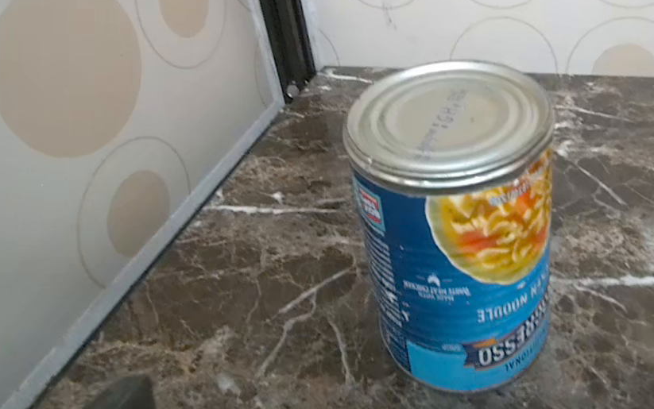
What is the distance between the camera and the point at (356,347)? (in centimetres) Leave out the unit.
27.8
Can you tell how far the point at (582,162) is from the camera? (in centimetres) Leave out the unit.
33.8
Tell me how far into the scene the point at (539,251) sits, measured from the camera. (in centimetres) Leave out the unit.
21.0
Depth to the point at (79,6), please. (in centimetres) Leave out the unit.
35.3
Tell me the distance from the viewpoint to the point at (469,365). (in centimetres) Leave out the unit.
23.3
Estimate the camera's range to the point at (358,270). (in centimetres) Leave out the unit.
31.5
